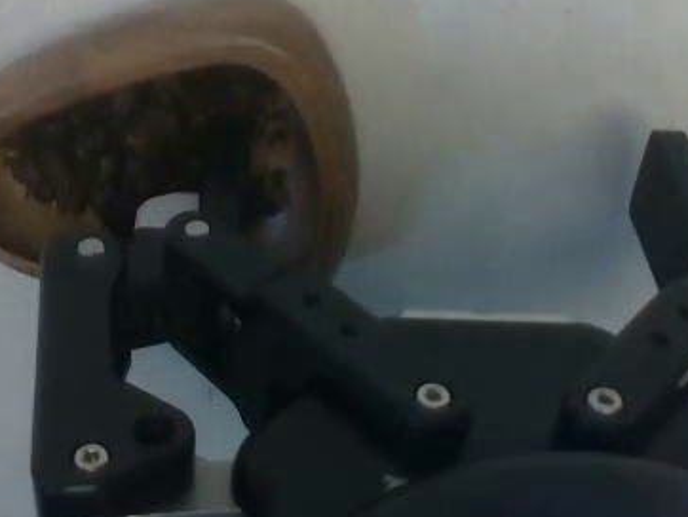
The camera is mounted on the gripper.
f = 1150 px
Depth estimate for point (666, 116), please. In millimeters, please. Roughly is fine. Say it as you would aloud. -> Two hundred sixty-six millimetres.
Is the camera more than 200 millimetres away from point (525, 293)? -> Yep.
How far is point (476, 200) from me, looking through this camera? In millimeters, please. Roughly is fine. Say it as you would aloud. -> Two hundred eighty-one millimetres.
